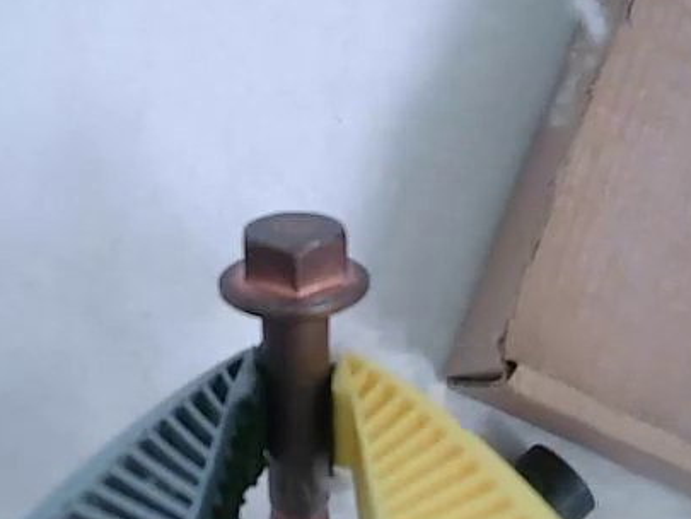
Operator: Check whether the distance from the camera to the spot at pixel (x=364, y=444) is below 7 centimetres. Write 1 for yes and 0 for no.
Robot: 0
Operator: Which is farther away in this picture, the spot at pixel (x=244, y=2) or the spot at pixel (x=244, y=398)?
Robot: the spot at pixel (x=244, y=2)
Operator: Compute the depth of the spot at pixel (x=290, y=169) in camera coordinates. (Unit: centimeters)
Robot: 19.8 centimetres
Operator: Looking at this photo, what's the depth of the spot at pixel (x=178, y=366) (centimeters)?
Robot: 18.1 centimetres
